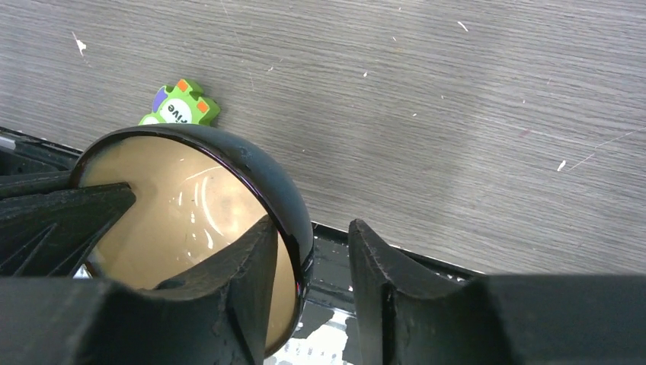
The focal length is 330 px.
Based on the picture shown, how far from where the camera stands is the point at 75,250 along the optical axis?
15.2 centimetres

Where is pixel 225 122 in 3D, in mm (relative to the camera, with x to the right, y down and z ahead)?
(-82, -56, 287)

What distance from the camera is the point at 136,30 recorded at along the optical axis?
0.961 feet

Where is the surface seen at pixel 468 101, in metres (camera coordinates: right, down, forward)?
(0.111, -0.063, 0.243)

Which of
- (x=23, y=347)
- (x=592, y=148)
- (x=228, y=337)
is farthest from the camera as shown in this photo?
(x=592, y=148)

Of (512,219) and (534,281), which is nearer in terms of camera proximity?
(534,281)

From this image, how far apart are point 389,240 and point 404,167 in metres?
0.061

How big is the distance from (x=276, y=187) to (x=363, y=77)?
15.8cm

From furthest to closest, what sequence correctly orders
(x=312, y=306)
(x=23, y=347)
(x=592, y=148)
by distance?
(x=312, y=306), (x=592, y=148), (x=23, y=347)

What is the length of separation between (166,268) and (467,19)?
25.7 centimetres

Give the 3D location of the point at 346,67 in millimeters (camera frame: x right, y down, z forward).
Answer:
(22, -94, 259)

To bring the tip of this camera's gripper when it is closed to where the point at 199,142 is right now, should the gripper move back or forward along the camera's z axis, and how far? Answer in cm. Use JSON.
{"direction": "back", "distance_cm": 2.3}

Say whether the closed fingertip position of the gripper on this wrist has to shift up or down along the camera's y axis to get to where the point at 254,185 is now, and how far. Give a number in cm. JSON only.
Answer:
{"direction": "up", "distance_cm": 1.8}

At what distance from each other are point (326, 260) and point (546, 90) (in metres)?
0.210

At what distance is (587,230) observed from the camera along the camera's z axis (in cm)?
23.9

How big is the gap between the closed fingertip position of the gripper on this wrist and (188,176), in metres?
0.072

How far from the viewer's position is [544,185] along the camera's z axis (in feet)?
0.789

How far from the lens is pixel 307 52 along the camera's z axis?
264mm

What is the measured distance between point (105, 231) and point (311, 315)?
18.9cm

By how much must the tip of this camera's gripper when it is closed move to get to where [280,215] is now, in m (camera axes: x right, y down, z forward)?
(-0.012, -0.007, -0.021)

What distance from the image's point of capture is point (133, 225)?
173 mm

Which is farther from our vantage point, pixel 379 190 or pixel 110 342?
pixel 379 190

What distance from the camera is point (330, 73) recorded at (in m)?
0.262

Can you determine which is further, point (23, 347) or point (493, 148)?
point (493, 148)

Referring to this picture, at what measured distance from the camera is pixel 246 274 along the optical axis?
0.084 m

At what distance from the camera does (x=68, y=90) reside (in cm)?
31.8
